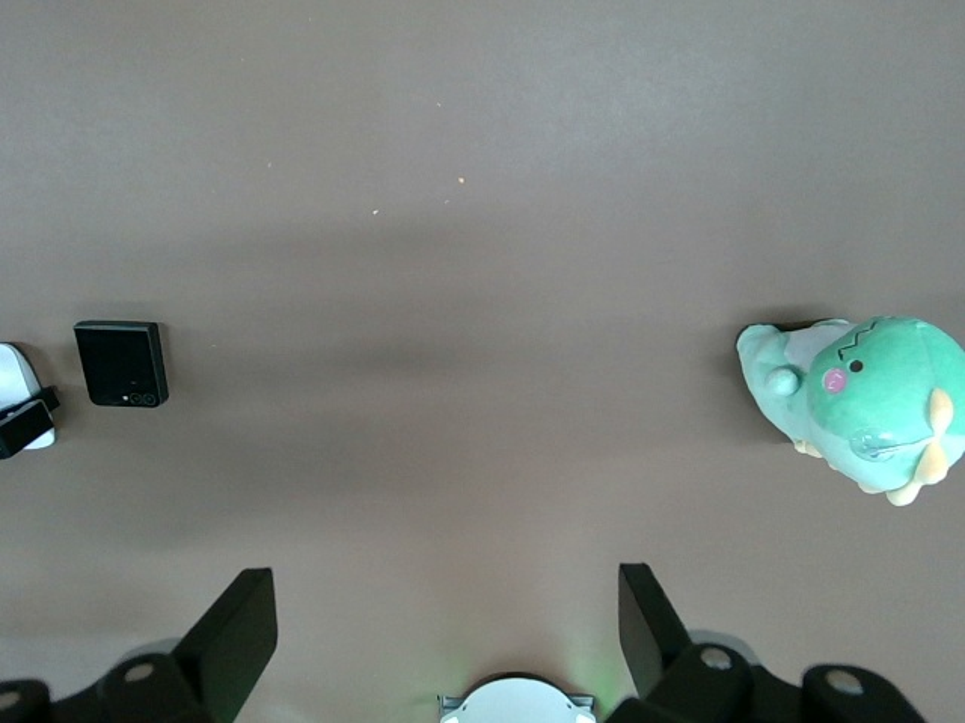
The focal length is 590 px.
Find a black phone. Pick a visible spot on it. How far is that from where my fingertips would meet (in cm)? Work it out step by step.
Where the fingertips would meet: pixel (447, 576), depth ≈ 16.4 cm
Black phone: pixel (122, 360), depth ≈ 54.9 cm
Ahead = object depth − fingertip depth = 54.9 − 16.4 = 38.5 cm
Right of the fingertips ≈ -33.4 cm
Down from the fingertips ≈ -6.3 cm
Straight-line distance = √(ahead² + right² + down²) = √(38.5² + (-33.4)² + (-6.3)²) = 51.4 cm
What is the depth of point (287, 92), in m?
0.480
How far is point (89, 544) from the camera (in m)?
0.643
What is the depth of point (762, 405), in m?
0.505
